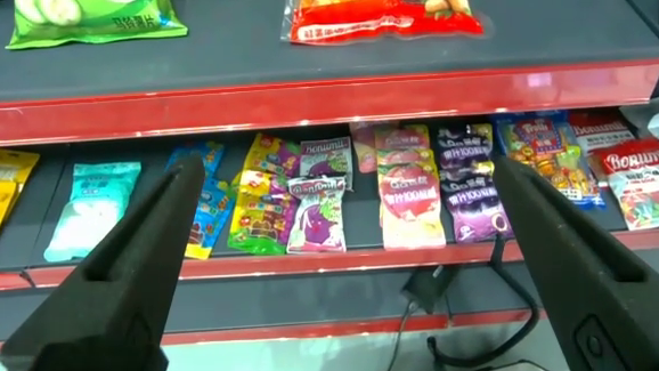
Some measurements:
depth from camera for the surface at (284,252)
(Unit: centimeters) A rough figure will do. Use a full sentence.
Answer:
The estimated depth of the surface at (284,252) from the camera is 68 centimetres.
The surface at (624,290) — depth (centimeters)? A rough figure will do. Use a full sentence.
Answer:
The distance from the camera to the surface at (624,290) comes out to 8 centimetres.
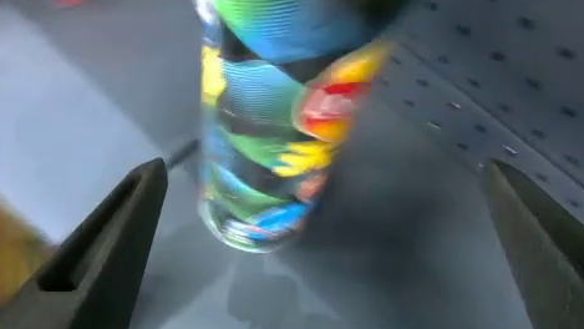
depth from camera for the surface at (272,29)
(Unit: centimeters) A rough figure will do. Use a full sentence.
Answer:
The estimated depth of the surface at (272,29) from the camera is 10 centimetres.
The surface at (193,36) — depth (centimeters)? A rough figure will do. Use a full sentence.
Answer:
The distance from the camera to the surface at (193,36) comes out to 34 centimetres.
